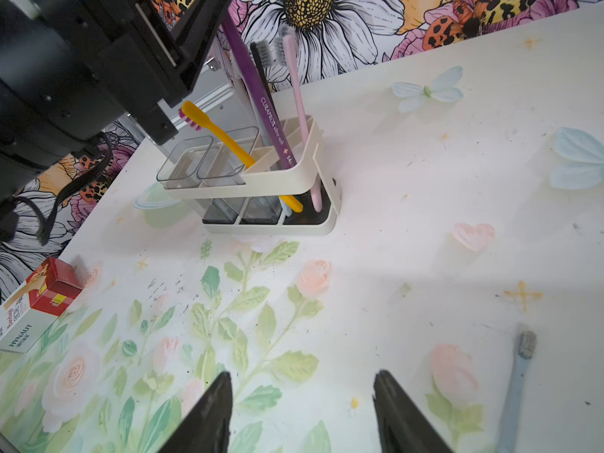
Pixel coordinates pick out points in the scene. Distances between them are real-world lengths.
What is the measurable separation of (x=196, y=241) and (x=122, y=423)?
241 millimetres

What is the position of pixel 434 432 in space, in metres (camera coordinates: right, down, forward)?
(0.034, 0.049, 0.063)

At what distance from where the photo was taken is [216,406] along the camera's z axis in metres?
0.07

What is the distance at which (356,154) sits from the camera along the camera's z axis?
1.291 ft

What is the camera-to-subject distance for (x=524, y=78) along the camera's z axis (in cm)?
35.2

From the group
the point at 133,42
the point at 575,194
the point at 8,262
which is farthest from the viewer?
the point at 8,262

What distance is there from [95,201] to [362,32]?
0.78 metres

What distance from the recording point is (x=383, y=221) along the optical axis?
12.44 inches

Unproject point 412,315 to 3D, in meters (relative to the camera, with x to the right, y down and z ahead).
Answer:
(0.110, 0.083, 0.249)

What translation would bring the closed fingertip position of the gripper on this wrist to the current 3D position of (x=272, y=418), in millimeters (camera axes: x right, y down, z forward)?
(-30, 125, 153)

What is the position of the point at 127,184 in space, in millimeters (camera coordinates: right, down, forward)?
(-436, -98, 640)

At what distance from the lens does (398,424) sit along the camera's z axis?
2.73 inches

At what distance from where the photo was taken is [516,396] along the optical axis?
7.56 inches

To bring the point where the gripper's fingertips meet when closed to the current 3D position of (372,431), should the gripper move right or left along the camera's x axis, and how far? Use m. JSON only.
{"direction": "right", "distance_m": 0.060}

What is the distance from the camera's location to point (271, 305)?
31.1 cm

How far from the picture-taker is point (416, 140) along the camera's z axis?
1.195 ft

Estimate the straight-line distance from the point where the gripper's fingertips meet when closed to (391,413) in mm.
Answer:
32

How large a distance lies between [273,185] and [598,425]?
313 mm

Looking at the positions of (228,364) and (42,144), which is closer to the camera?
(42,144)

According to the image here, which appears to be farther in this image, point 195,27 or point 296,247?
point 296,247

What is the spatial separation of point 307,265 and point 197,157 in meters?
0.23

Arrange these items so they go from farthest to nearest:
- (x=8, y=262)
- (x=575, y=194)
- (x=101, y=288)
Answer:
(x=8, y=262)
(x=101, y=288)
(x=575, y=194)

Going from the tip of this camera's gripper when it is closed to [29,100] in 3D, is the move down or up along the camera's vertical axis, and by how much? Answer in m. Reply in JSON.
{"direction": "up", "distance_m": 0.108}

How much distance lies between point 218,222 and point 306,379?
25.6 cm

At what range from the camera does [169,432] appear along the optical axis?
276 mm

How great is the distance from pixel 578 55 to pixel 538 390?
15.75 inches

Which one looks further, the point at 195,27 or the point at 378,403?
the point at 195,27
